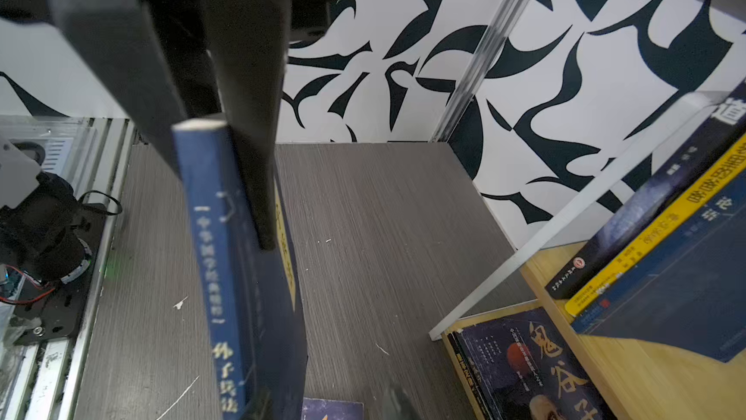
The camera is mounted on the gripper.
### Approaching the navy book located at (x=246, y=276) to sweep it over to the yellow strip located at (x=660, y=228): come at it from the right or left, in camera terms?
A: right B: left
B

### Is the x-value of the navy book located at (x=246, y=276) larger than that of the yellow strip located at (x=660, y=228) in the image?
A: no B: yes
A

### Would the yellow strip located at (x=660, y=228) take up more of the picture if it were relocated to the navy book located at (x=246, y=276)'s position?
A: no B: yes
B

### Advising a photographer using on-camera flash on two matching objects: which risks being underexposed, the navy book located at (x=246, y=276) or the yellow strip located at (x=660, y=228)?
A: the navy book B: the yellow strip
B

